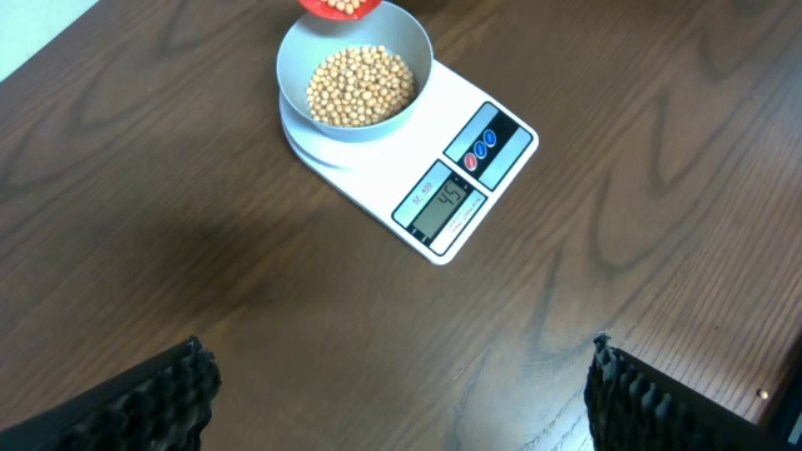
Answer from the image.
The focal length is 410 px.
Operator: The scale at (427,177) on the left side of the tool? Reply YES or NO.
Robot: NO
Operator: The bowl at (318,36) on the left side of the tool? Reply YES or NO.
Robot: YES
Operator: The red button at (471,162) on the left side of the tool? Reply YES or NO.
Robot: NO
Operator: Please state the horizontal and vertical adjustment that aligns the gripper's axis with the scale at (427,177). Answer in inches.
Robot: It's 0.8 in right and 1.7 in down.
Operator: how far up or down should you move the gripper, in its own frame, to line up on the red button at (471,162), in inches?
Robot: Move the gripper 1.3 in down.
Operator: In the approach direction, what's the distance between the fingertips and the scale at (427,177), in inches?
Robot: Approximately 10.2 in.
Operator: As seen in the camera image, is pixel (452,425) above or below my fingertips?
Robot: Pixel (452,425) appears below the fingertips in the camera image.
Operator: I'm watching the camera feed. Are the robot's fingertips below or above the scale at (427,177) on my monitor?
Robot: In the image, the robot's fingertips are below the scale at (427,177).
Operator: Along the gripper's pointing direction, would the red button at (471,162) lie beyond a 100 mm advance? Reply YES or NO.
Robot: YES
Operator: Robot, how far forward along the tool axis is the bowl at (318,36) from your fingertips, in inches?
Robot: Something like 11.8 in.
